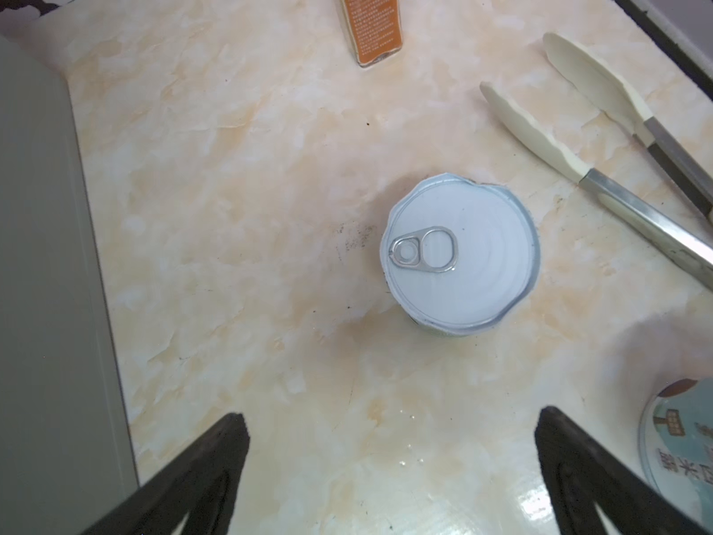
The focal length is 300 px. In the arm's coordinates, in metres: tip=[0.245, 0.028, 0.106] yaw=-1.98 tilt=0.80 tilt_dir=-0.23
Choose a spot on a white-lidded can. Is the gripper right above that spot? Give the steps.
White-lidded can: pixel (460, 240)
Going straight down, the gripper lands at: (415, 392)
Offset right in the image ≈ 0.030 m
Offset up in the image ≈ 0.070 m
Image right, in the arm's axes = (cos(yaw), sin(yaw)) = (cos(-1.98), sin(-1.98)) = (-0.398, -0.917)
Image up, in the arm's axes = (-sin(yaw), cos(yaw)) = (0.917, -0.398)
Move = offset right × image right + offset up × image up = 0.030 × (-0.398, -0.917) + 0.070 × (0.917, -0.398) = (0.052, -0.055) m
Target = tip + move = (0.245, 0.028) + (0.052, -0.055) = (0.297, -0.027) m
Length of the move = √(0.052² + (-0.055)²) = 0.076 m
Lined up (within 0.02 m)? 0.076 ≥ 0.02, so no
